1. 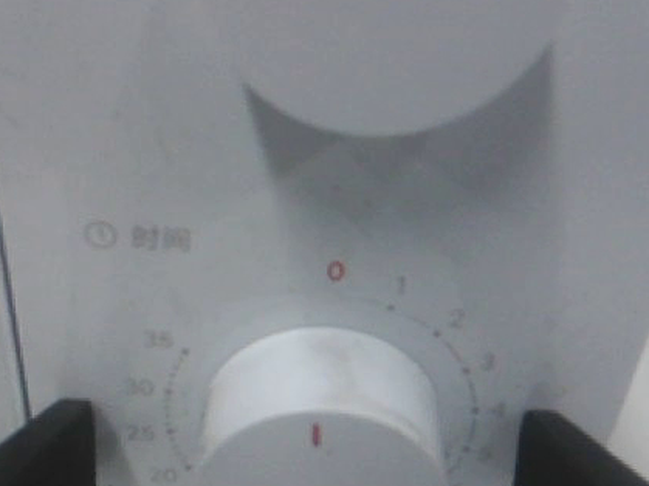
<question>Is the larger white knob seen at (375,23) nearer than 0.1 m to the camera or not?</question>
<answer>yep</answer>
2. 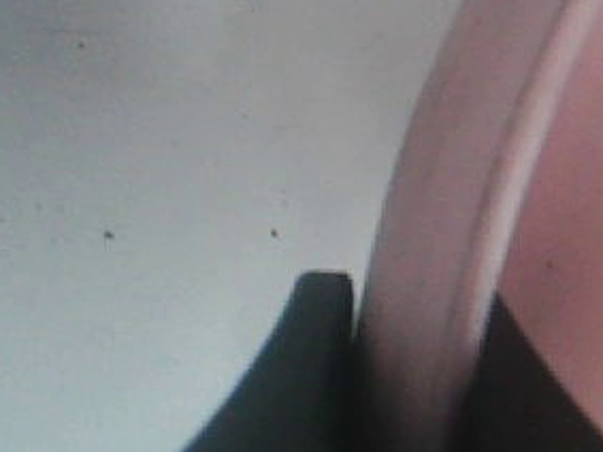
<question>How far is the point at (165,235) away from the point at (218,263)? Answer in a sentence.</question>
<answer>A string stretched from the point at (165,235) to the point at (218,263) would measure 0.014 m.</answer>
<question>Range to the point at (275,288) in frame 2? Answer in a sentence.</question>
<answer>The point at (275,288) in frame 2 appears at a camera distance of 0.218 m.</answer>
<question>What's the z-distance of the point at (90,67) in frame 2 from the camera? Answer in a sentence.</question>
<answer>From the look of it, the point at (90,67) in frame 2 is 0.180 m from the camera.</answer>
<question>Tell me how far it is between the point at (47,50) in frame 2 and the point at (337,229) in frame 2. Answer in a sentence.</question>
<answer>The point at (337,229) in frame 2 lies at a distance from the point at (47,50) in frame 2 of about 0.073 m.</answer>
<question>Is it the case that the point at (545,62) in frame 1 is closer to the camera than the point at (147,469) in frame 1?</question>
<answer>yep</answer>
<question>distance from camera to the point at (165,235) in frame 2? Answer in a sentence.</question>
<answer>The camera sees the point at (165,235) in frame 2 at a depth of 0.200 m.</answer>
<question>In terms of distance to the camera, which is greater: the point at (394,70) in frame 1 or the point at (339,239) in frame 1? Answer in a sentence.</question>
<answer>Checking the point at (394,70) in frame 1 against the point at (339,239) in frame 1, the farther from the camera turns out to be the point at (339,239) in frame 1.</answer>
